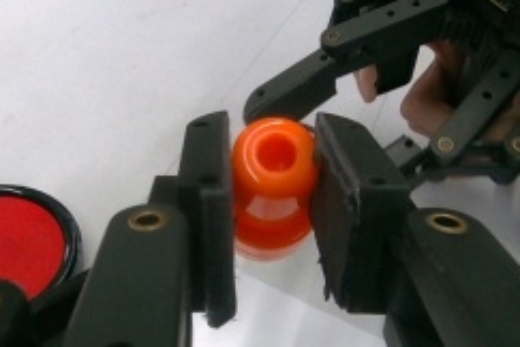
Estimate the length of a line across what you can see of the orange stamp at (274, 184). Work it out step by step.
True size ~ 3.1 cm
Edge pixels: (274, 118), (274, 253)
Size in the image = 253 - 118 = 135 px
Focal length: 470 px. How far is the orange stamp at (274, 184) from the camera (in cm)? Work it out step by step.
Distance = focal length * true size / size in the image = 470 * 3.1 / 135 = 10.8 cm
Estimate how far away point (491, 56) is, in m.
0.173
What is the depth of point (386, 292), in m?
0.085
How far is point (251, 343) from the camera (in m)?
0.197
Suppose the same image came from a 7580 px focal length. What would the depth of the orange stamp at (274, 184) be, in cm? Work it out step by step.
Distance = focal length * true size / size in the image = 7580 * 3.1 / 135 = 174.1 cm
